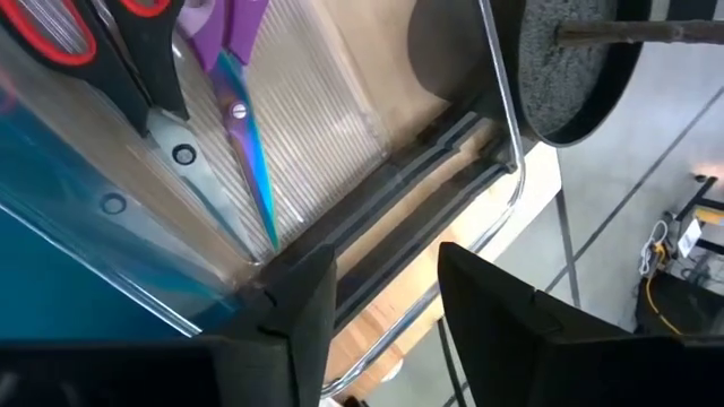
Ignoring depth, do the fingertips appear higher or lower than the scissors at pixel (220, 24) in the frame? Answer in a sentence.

In the frame, the fingertips appear lower than the scissors at pixel (220, 24).

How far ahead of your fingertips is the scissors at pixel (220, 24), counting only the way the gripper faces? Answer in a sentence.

The approach-axis offset between the TCP and the scissors at pixel (220, 24) is 97 millimetres.

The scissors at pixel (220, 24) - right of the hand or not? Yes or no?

no

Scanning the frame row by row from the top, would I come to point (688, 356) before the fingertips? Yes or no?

No.

